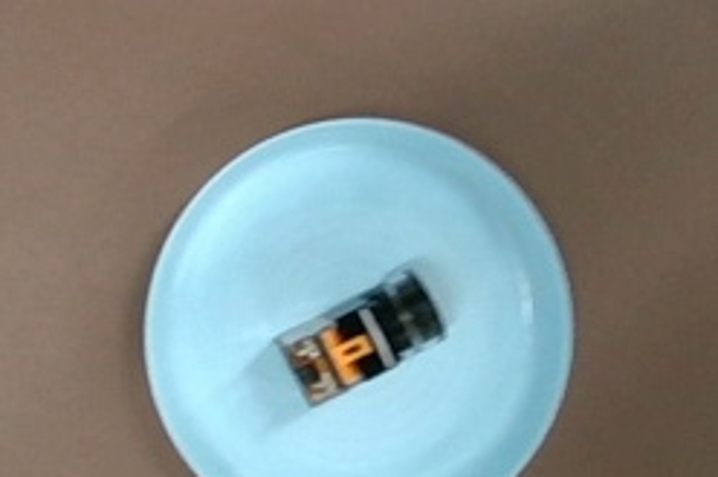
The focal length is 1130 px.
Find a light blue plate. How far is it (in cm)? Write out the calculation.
Pixel: (345, 200)
Endpoints: (146, 332), (571, 332)
Apparent size = 571 - 146 = 425 px
Real size: about 18.7 cm
Depth = focal length * real size / apparent size = 1130 * 18.7 / 425 = 49.7 cm
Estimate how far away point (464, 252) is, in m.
0.50
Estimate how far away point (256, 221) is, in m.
0.50
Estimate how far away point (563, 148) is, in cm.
51.1
